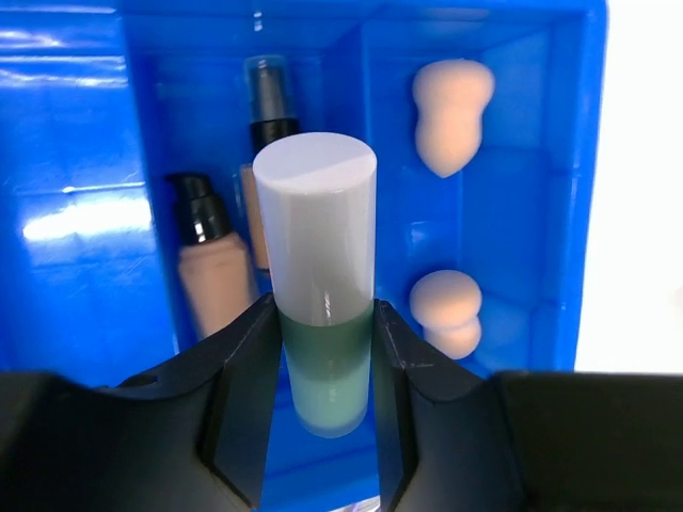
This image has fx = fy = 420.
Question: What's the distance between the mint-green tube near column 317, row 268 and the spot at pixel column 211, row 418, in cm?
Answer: 4.5 centimetres

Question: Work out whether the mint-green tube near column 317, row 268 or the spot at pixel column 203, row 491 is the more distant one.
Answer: the mint-green tube near column 317, row 268

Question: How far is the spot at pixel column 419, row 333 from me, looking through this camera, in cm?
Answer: 25.2 centimetres

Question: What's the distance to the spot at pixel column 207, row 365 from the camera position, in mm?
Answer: 85 millimetres

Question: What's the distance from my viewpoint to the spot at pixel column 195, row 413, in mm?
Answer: 63 millimetres

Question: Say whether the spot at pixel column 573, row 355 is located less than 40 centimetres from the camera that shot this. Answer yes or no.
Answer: yes

